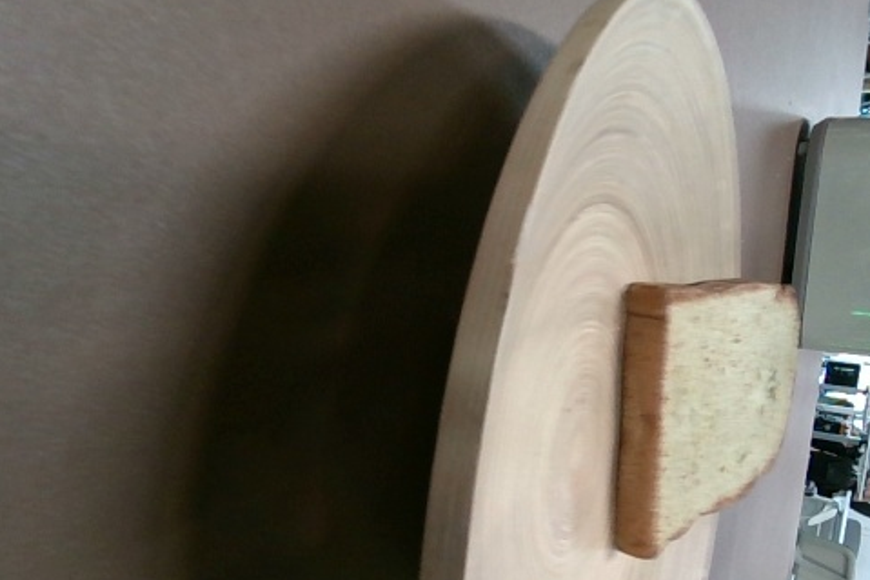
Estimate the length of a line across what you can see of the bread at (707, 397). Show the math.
Physical size ≈ 10.5 cm
Opposite edges: (702, 514), (713, 282)
Size in the image = √((713 - 702)² + (514 - 282)²) = 232 px
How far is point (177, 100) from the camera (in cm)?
12.2
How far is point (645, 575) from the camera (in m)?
0.323
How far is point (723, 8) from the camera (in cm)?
40.9
